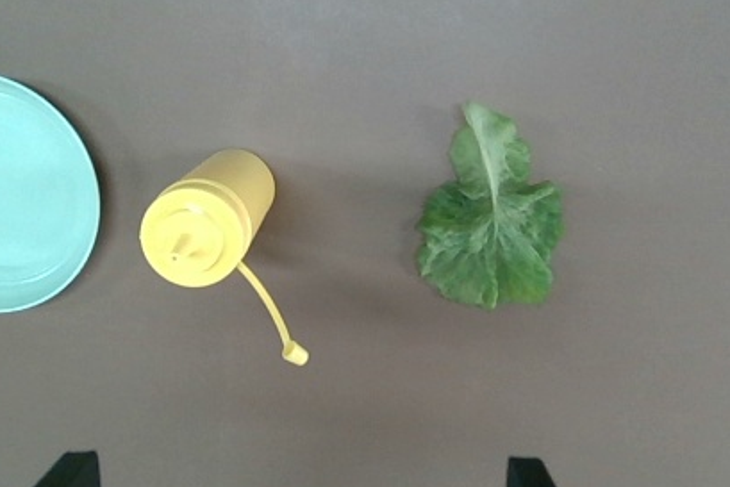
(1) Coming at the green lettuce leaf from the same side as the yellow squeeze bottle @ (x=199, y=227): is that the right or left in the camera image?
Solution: left
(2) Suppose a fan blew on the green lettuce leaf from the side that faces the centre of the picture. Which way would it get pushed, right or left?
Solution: right
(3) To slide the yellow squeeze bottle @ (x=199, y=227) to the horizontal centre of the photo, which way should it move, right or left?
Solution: right
